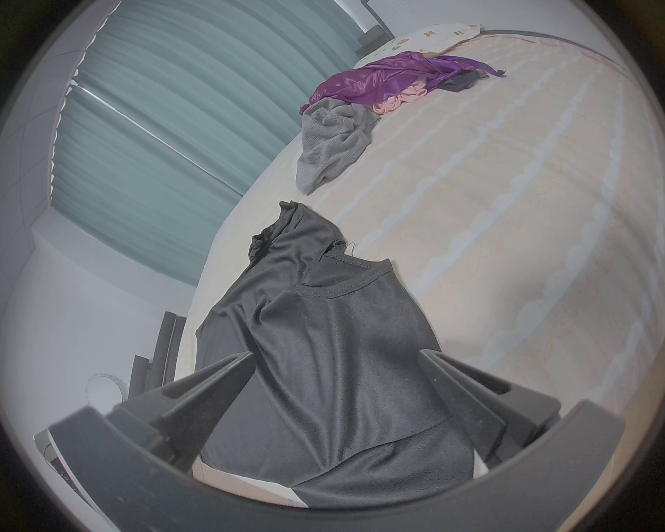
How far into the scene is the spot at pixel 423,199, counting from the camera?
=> 172 millimeters
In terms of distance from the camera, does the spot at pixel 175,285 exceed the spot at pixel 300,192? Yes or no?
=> yes
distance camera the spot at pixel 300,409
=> 154 millimeters
